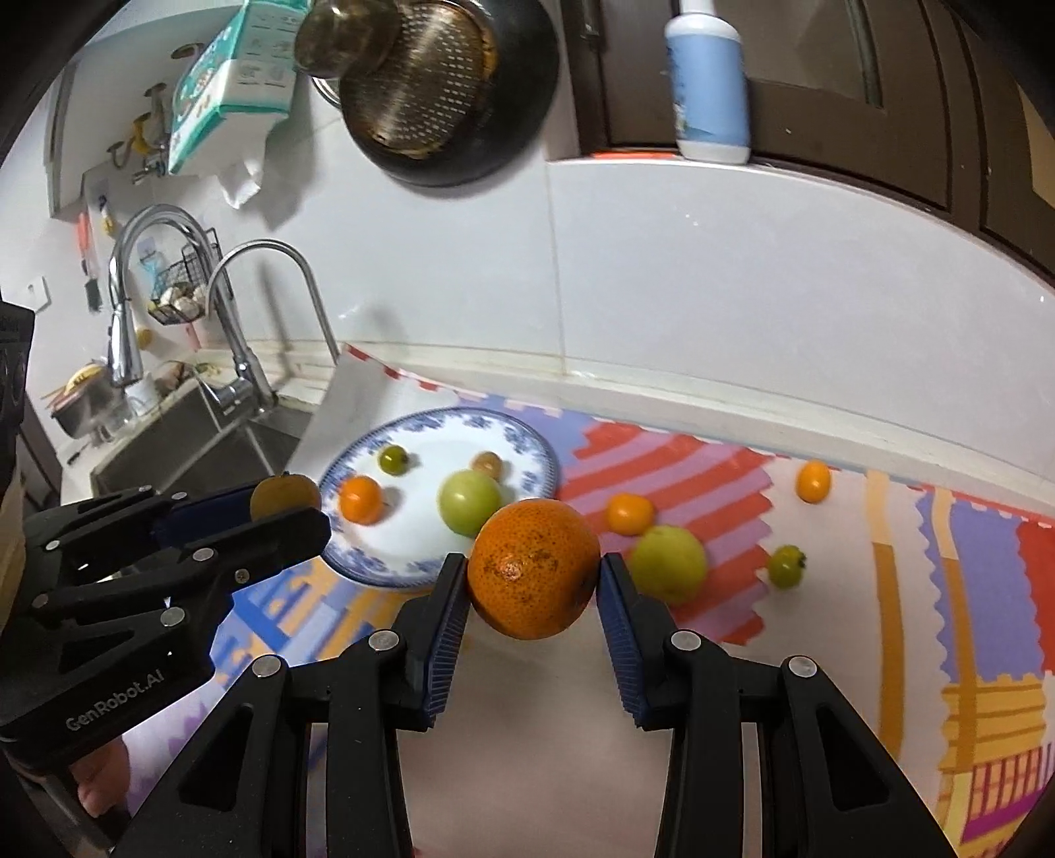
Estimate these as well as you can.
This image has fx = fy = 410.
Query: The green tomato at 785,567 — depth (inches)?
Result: Estimated at 8.7 inches.
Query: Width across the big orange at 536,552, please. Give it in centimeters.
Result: Just about 3.5 centimeters.
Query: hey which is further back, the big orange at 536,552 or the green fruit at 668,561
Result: The green fruit, by depth.
